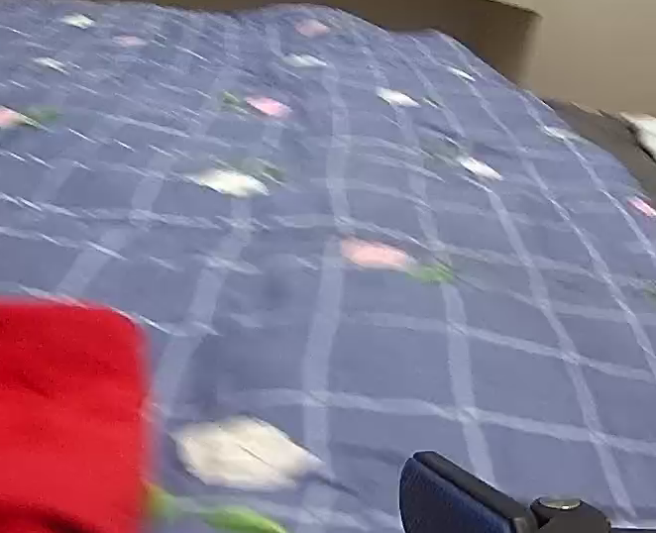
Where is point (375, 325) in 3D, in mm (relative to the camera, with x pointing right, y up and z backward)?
(24, -29, -365)

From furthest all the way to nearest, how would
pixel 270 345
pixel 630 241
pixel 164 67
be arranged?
pixel 164 67, pixel 630 241, pixel 270 345

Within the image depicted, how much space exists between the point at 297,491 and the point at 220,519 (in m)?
0.03

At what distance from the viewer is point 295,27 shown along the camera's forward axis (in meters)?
1.17

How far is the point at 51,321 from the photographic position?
279 millimetres

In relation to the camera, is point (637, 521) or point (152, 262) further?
point (152, 262)

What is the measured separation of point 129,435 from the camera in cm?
24.2

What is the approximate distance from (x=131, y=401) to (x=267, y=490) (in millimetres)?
60

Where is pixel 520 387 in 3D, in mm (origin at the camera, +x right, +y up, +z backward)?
(93, -56, -341)

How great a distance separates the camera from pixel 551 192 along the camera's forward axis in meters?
0.66

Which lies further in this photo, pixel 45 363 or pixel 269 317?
pixel 269 317

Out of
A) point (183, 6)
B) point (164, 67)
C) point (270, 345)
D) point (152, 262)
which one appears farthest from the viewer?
point (183, 6)

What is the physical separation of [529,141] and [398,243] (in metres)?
0.40

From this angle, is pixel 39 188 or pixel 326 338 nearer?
pixel 326 338

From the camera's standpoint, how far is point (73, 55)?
82.3 cm

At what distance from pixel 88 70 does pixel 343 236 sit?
456mm

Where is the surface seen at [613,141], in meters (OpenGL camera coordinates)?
(0.479, 0.202, -1.150)

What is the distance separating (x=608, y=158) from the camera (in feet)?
2.59

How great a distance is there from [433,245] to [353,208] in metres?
0.06

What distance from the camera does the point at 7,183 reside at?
18.15 inches

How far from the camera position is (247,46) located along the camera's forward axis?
41.74 inches

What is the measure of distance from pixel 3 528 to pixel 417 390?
0.20 m

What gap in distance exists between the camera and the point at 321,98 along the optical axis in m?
0.81
